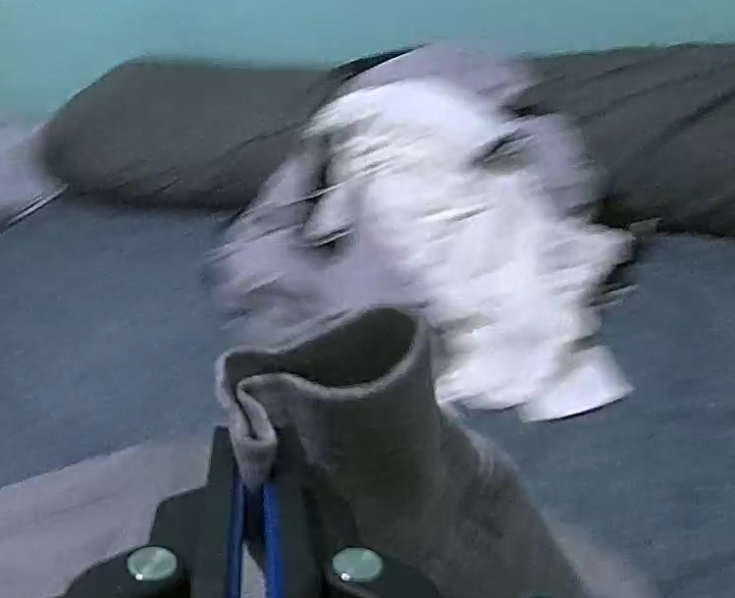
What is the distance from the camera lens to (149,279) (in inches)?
36.46

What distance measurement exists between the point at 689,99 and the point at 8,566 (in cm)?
103.4

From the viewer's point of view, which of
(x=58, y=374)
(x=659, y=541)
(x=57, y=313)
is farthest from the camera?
(x=57, y=313)

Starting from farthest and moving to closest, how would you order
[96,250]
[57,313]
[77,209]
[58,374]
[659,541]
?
1. [77,209]
2. [96,250]
3. [57,313]
4. [58,374]
5. [659,541]

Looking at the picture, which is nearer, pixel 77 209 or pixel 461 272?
pixel 461 272

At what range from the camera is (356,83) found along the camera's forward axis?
792mm

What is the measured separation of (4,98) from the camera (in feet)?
5.060

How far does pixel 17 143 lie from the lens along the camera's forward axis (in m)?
1.283

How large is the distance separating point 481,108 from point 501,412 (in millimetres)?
375

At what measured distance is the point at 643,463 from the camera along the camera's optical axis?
52.2 centimetres

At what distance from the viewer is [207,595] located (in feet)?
0.257

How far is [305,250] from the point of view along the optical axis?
2.509 feet

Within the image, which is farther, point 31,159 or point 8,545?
point 31,159

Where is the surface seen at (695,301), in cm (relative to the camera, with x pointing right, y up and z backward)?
(42.6, -0.5, -69.6)

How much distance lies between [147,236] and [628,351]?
32.73 inches

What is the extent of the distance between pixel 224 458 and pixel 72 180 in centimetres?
122.4

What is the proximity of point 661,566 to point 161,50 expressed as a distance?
138.4 centimetres

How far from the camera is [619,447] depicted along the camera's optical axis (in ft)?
1.786

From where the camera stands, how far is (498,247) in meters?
0.679

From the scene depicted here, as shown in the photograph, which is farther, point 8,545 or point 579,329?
point 579,329

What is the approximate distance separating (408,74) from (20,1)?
1.239 meters

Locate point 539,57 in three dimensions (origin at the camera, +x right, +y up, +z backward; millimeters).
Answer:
(315, 414, -973)

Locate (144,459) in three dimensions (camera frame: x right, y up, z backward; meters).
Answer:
(-0.228, -0.170, -0.584)
